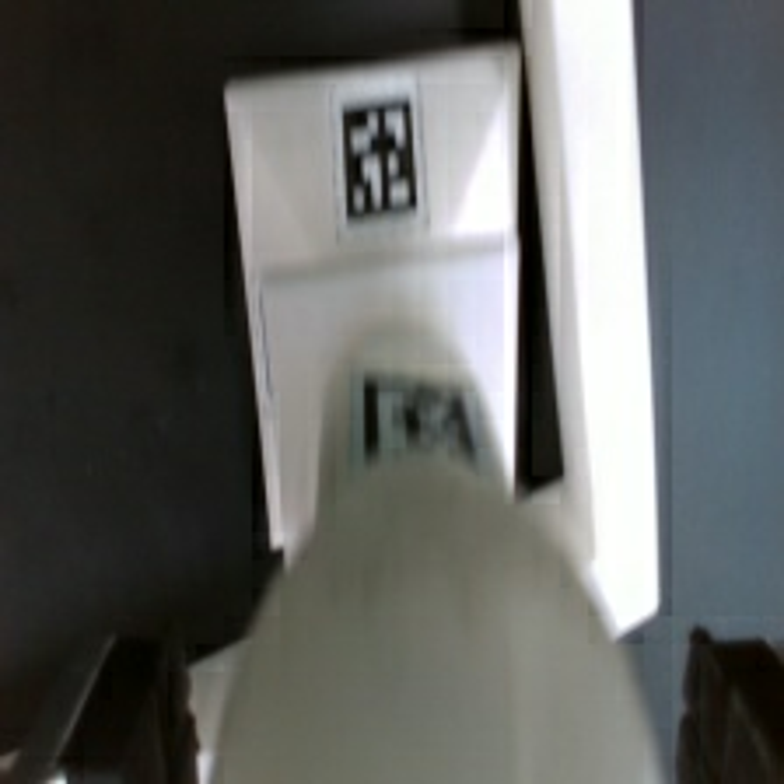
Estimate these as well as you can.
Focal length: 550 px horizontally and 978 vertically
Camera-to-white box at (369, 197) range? approximately 15.8cm
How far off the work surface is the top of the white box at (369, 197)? approximately 6.4cm
